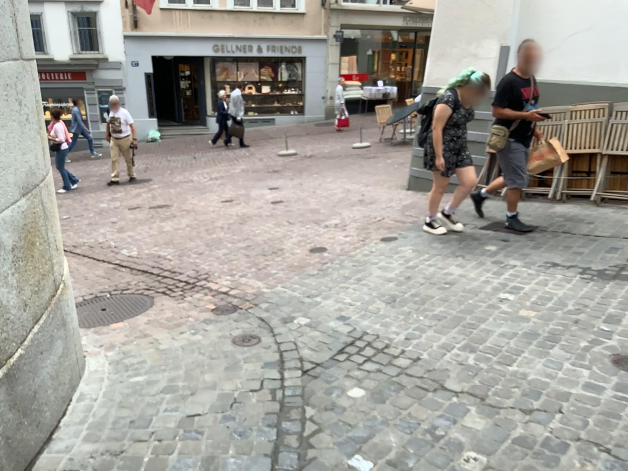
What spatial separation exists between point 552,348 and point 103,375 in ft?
7.80

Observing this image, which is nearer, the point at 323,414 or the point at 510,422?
the point at 510,422

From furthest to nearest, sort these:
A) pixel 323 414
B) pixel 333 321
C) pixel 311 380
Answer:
pixel 333 321
pixel 311 380
pixel 323 414

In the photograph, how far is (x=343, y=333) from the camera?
127 inches

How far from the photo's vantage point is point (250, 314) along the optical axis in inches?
146

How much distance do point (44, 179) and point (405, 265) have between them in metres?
2.86

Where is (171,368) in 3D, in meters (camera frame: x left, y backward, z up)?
(0.75, -2.89, -0.72)

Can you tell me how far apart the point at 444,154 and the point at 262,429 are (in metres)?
3.24

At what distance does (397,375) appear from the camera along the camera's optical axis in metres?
2.68

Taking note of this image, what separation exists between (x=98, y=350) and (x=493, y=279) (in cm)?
269

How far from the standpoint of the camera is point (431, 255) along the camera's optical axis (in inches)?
175

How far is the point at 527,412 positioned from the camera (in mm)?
2289

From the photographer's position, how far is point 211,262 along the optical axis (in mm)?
4895

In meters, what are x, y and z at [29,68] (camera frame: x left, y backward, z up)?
(1.11, -2.09, 0.66)

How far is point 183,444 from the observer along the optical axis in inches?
85.9

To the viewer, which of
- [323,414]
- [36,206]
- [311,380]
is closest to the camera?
[36,206]

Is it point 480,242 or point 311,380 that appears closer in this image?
point 311,380

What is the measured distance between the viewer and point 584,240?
452 centimetres

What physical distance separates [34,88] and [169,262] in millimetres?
2952

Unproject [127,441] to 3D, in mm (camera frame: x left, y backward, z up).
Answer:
(751, -2186, -854)

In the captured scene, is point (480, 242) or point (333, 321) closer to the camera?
point (333, 321)

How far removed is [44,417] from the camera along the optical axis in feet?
6.84

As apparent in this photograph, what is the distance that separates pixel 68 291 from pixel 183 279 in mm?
2118
